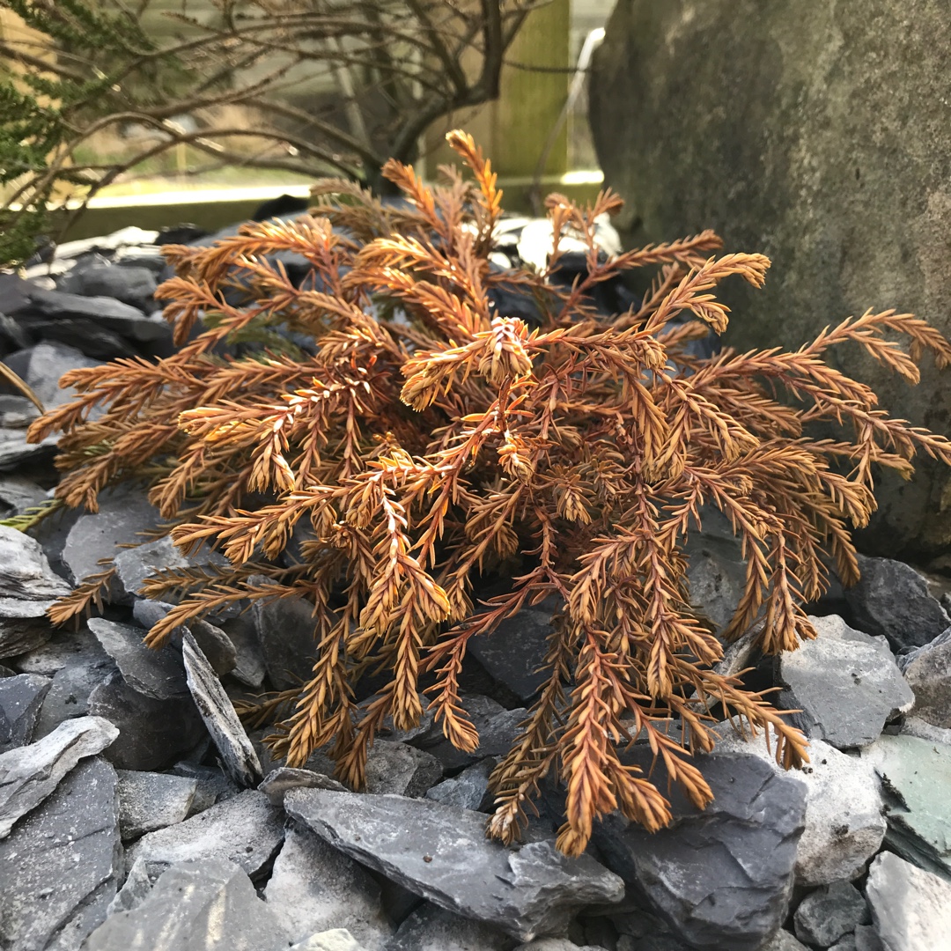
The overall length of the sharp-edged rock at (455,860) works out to 0.090m.
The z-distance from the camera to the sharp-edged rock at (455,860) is 0.330m.
